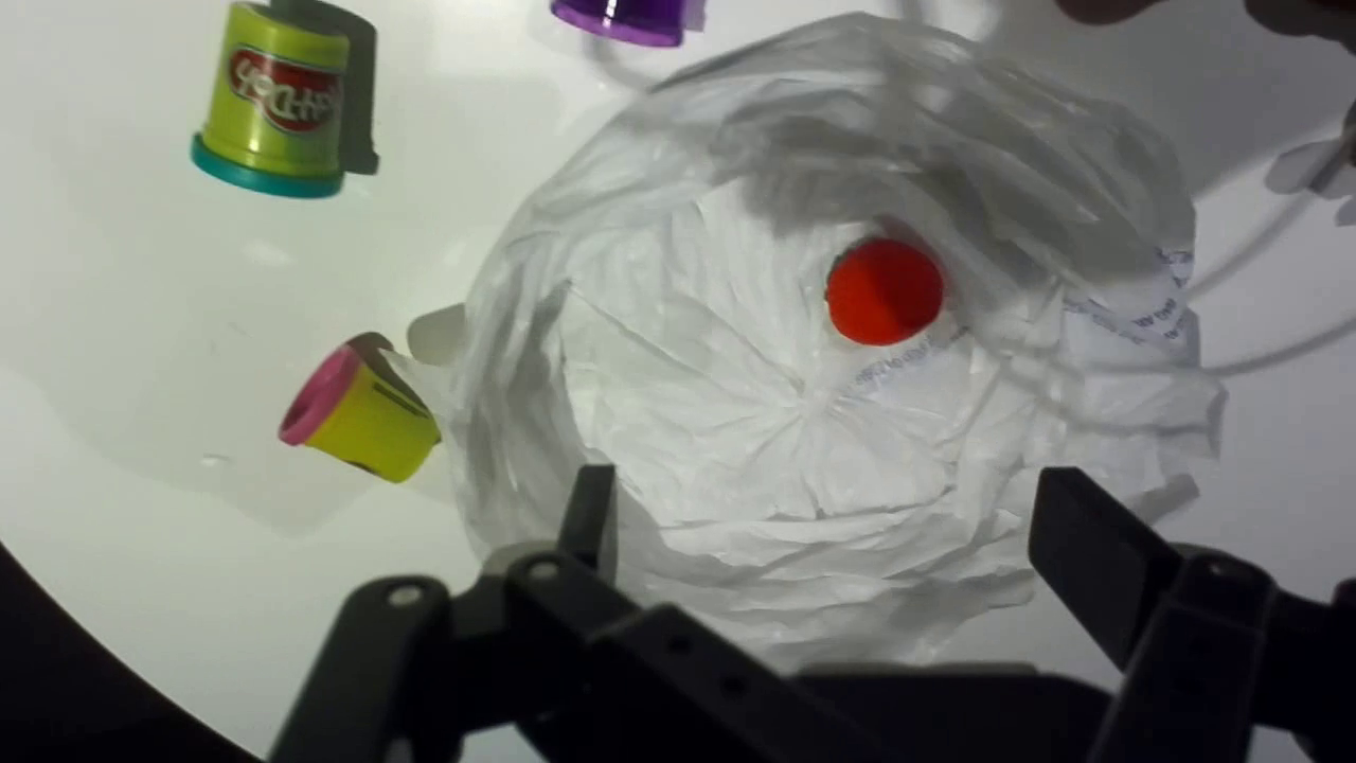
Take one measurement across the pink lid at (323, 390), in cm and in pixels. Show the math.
True size ≈ 4.8 cm
Endpoints: (286, 442), (353, 350)
Apparent size = √((353 − 286)² + (442 − 350)²) = 114 px
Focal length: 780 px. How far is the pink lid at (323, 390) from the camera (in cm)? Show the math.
Depth = focal length × true size ÷ apparent size = 780 × 4.8 ÷ 114 = 32.8 cm
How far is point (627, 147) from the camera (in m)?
0.304
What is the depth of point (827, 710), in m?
0.079
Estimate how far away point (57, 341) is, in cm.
36.7
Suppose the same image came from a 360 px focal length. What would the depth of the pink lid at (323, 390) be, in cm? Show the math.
Depth = focal length × true size ÷ apparent size = 360 × 4.8 ÷ 114 = 15.2 cm
